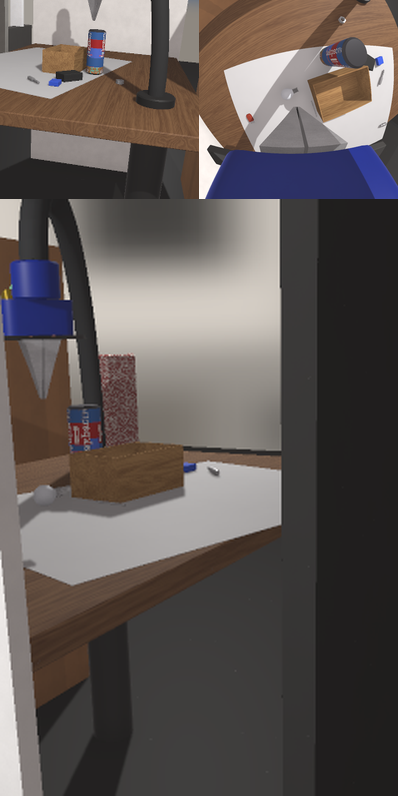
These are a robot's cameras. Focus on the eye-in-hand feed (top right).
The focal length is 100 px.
Input: Is it the case that the bulb at [288, 93] lies farther from the camera than the can at [345, 53]? (yes/no)
Output: yes
Input: depth from camera for the block at [379, 60]
Output: roughly 26.3 cm
Input: Depth reading at the bin at [341, 92]?
Output: roughly 29.6 cm
Input: Next, the distance between the nut at [342, 19] and the bin at [341, 92].
Output: roughly 22.4 cm
Input: What depth would a depth sensor at the camera report for the nut at [342, 19]?
Output: roughly 22.5 cm
Input: From the camera's point of view, is the plug at [250, 118] more than 50 cm away? (yes/no)
Output: no
Input: Which has the larger depth value, pixel [247, 55] or pixel [330, 90]?
Output: pixel [330, 90]
Input: I want to know how far the bulb at [288, 93] is from the can at [345, 53].
Output: roughly 16.4 cm
